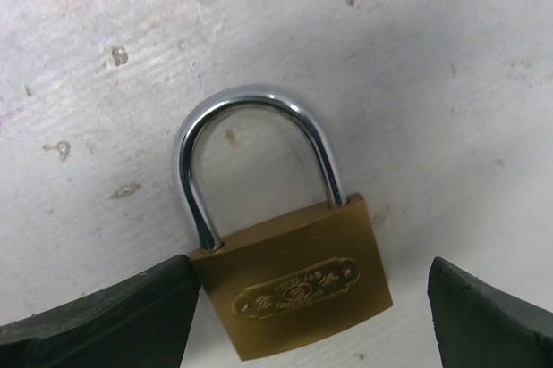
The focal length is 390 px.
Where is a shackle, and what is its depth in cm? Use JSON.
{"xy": [257, 96], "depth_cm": 13.2}
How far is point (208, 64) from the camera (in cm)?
12.7
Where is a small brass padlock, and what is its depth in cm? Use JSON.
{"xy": [292, 276], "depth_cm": 14.4}
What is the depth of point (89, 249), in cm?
14.2
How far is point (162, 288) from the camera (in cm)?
11.7
